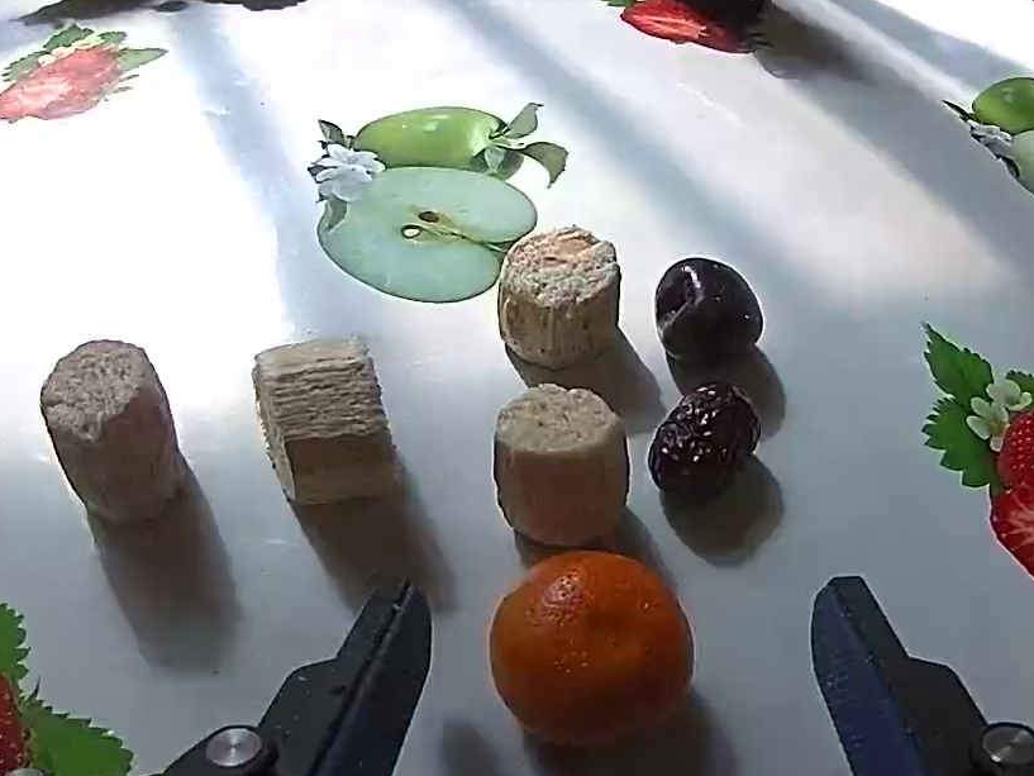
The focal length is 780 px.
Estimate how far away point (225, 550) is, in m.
0.135
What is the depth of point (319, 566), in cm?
13.8
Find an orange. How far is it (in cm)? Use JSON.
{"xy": [594, 650], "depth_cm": 11.3}
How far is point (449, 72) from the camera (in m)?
0.255
